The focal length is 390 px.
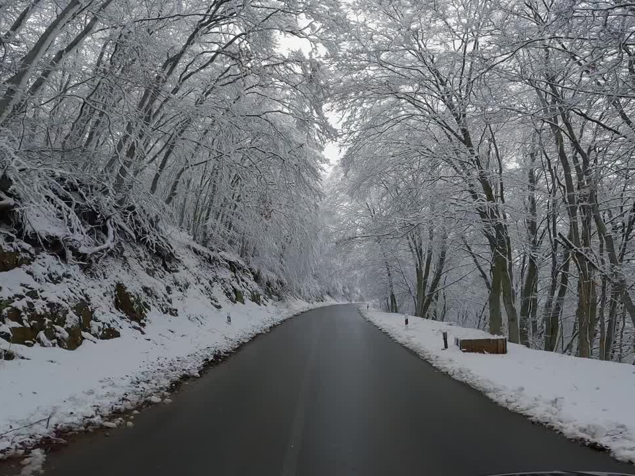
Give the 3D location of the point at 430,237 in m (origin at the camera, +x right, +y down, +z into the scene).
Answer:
(4.16, -0.04, 14.72)

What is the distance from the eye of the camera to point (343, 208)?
3103cm

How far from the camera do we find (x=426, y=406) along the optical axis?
5.52 metres

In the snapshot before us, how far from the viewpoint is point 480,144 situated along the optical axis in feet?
44.1

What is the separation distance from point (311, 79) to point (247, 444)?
364 inches

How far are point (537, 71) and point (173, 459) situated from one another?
10.3 metres

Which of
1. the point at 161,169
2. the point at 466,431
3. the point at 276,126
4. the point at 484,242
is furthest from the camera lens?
the point at 484,242

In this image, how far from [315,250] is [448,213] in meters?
22.7

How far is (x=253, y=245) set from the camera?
24550 millimetres

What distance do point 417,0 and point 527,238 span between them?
8.86 meters

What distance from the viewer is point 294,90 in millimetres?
13521

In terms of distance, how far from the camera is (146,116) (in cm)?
919

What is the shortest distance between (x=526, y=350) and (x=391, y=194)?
8420 mm

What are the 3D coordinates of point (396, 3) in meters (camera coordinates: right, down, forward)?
(2.41, -7.25, 12.15)

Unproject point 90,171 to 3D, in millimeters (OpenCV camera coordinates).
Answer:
(-5383, -1574, 8831)

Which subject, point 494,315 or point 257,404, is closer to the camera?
point 257,404

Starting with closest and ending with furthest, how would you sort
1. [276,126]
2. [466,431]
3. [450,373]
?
[466,431], [450,373], [276,126]

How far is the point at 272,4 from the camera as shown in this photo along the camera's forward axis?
1088 centimetres

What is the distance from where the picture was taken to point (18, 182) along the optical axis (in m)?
5.91

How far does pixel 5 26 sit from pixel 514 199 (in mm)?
17204

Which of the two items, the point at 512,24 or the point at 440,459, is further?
the point at 512,24

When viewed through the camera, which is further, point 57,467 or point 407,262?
point 407,262

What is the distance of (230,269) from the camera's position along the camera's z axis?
19659 millimetres
